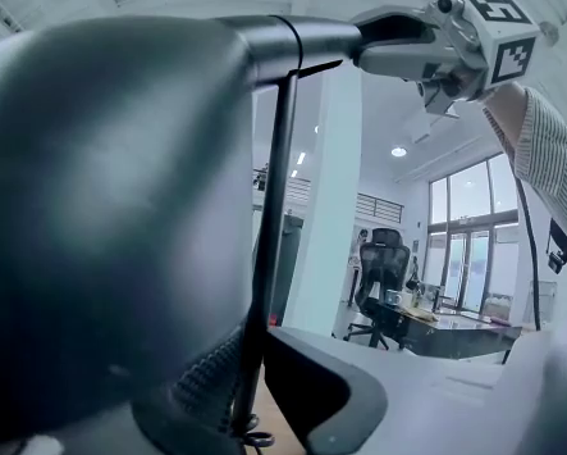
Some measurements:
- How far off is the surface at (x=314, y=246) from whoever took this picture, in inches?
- Around 37.7 in.
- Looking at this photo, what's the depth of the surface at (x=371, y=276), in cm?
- The surface at (x=371, y=276) sits about 192.5 cm away.
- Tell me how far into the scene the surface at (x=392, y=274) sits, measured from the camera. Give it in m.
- 1.754 m from the camera.
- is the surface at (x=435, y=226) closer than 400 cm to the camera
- No.
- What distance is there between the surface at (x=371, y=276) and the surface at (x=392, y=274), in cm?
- Looks like 22.3 cm.
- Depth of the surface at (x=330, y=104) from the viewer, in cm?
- I'd say 107.8 cm.
